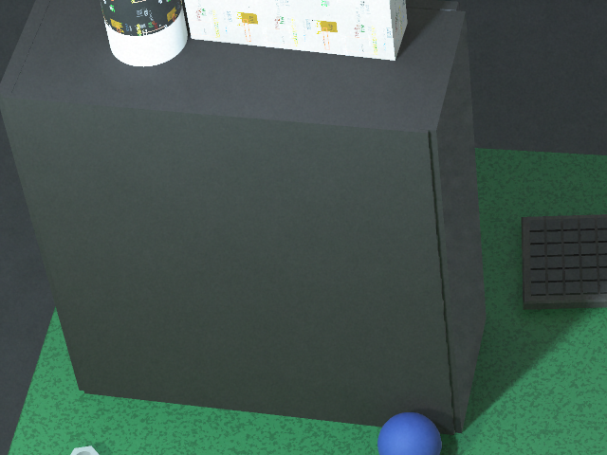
Measured from the camera, the closer of point column 347, row 116 and point column 483, row 181 is point column 347, row 116.
Between point column 108, row 181 and point column 483, row 181, the distance is 0.6 metres.
The real-world distance between point column 563, row 206 and point column 317, row 336 is approximately 0.4 metres.
Out of point column 108, row 181 and point column 509, row 120, the one further from the camera is point column 509, row 120.
Looking through the camera, point column 317, row 336 is about 2.4 metres away.
The distance from the camera to point column 227, row 9 is 2.2 metres.
Point column 563, row 206 lies at roughly 2.6 metres from the camera.
Measured point to point, point column 509, row 120 and point column 227, row 9 are 1.6 metres apart.
